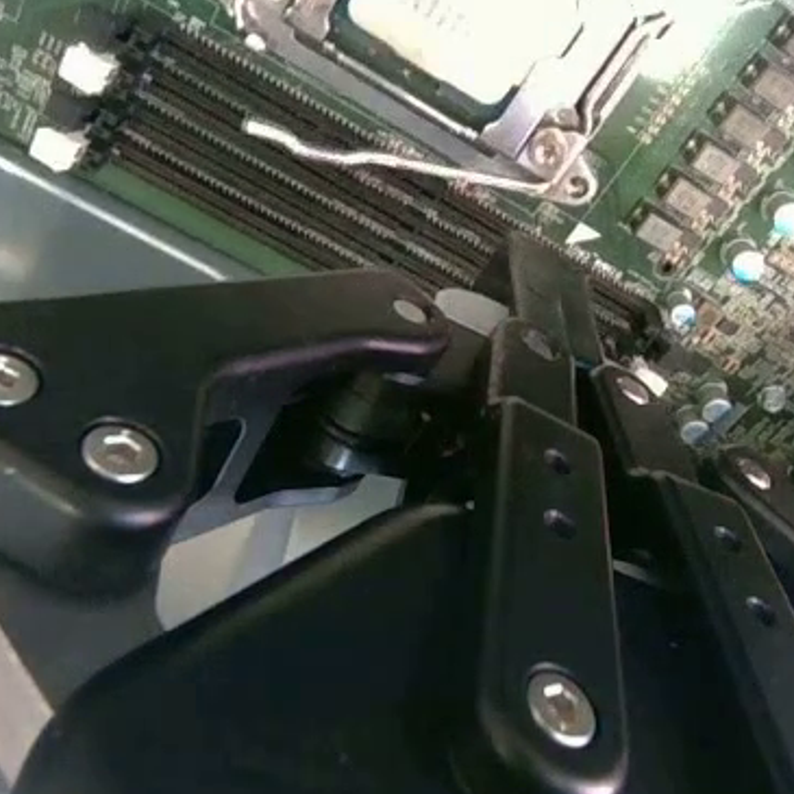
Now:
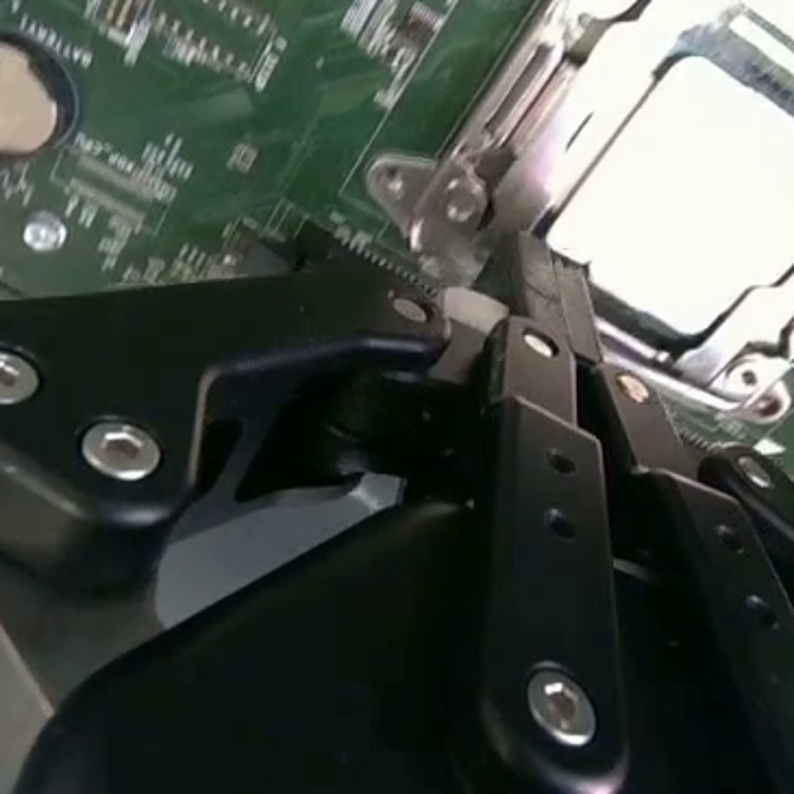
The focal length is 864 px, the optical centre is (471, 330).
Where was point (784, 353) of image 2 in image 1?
[580, 128]
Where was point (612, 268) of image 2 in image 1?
[411, 39]
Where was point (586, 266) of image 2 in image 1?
[388, 37]
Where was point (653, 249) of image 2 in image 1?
[445, 19]
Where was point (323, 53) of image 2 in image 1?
out of view
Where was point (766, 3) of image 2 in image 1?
out of view
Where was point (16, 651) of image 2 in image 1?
on the gripper
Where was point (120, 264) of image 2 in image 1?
out of view
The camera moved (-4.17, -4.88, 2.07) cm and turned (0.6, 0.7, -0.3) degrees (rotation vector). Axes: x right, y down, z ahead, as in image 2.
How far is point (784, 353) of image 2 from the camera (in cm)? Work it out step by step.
Match in image 1: (580, 128)
Lens distortion: small
With the camera's turn undone = (580, 128) rotated by (-0.6, -0.7, 0.3) degrees = (570, 138)
Shift in y = 138 - 353 = -215 px
Pixels from centre = 138 - 330 = -192 px
Depth = (focal length * move down - pixels from centre * move ahead) / shift = (864 * (-4.88) - (-192) * 2.07) / (-215) = (-4216.32 - (-397.44)) / (-215) = -3818.88 / (-215) = 17.8 cm
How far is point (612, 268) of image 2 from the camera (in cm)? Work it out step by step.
Match in image 1: (411, 39)
Lens distortion: small
With the camera's turn undone = (411, 39) rotated by (-0.6, -0.7, 0.3) degrees = (402, 48)
Shift in y = 48 - 268 = -220 px
Pixels from centre = 48 - 330 = -282 px
Depth = (focal length * move down - pixels from centre * move ahead) / shift = (864 * (-4.88) - (-282) * 2.07) / (-220) = (-4216.32 - (-583.74)) / (-220) = -3632.58 / (-220) = 16.5 cm
